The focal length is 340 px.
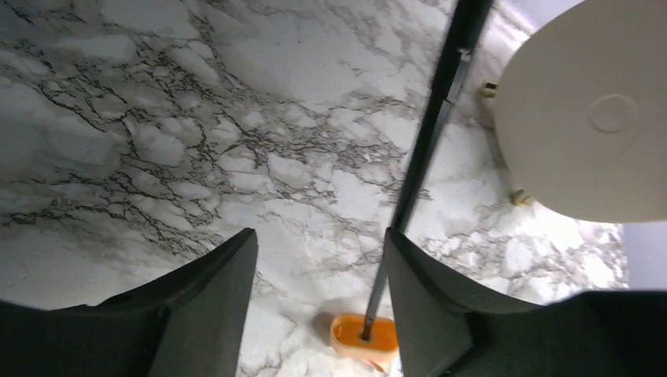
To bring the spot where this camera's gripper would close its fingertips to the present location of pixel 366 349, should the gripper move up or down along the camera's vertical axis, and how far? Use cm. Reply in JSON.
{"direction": "down", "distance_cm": 9.5}

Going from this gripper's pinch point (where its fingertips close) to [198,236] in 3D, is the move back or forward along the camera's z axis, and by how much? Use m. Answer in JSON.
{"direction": "forward", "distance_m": 0.077}

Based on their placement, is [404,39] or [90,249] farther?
[404,39]

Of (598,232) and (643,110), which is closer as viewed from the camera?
(643,110)

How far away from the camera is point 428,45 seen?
403mm

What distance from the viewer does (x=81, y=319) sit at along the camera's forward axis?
46 mm

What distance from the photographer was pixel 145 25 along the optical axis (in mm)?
228

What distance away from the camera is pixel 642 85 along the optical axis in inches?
12.07

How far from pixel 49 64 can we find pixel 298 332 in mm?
234

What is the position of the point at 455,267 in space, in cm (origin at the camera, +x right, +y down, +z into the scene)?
(12.8, 8.1, 36.6)

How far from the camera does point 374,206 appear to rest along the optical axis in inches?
12.45

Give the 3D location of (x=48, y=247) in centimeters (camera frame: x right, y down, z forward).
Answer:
(-15.6, 3.0, 18.2)

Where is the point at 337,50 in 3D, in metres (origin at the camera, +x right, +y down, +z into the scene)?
(0.001, -0.134, 0.321)

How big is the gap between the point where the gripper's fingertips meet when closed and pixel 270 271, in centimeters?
11.6

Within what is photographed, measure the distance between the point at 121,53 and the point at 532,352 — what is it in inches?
10.36

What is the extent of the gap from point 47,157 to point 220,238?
4.20 inches

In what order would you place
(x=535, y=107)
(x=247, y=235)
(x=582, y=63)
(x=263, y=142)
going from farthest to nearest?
(x=535, y=107) → (x=582, y=63) → (x=263, y=142) → (x=247, y=235)

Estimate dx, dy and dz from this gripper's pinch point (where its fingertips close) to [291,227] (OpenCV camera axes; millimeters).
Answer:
(-28, 8, 116)

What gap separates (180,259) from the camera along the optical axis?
0.713 feet

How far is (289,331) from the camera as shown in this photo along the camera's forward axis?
25.0 cm

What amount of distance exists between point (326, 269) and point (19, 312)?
0.797 feet

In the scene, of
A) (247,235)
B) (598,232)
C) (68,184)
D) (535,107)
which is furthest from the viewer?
(598,232)

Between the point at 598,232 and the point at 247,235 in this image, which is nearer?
the point at 247,235

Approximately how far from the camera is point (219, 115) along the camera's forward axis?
24.7 cm

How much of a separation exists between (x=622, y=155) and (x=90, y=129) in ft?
1.47

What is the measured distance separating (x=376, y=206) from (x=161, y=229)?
180 mm

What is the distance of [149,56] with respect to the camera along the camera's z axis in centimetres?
22.6
